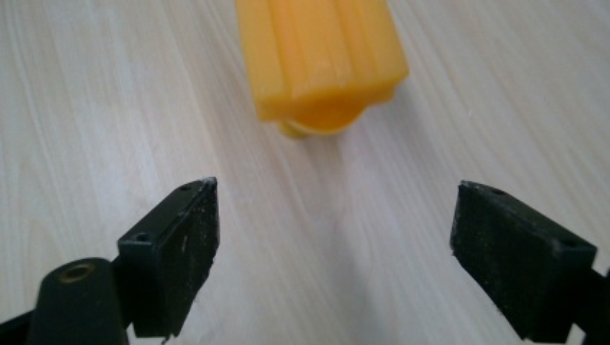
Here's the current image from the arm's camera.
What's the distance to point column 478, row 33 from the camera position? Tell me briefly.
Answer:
From where the picture was taken, point column 478, row 33 is about 25 cm away.
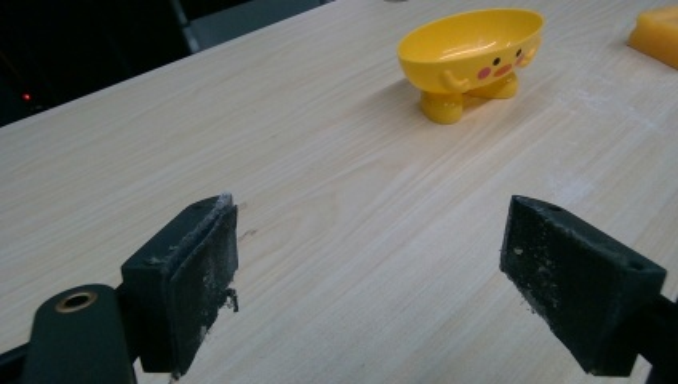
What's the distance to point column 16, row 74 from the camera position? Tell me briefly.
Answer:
From where the picture was taken, point column 16, row 74 is about 108 cm away.
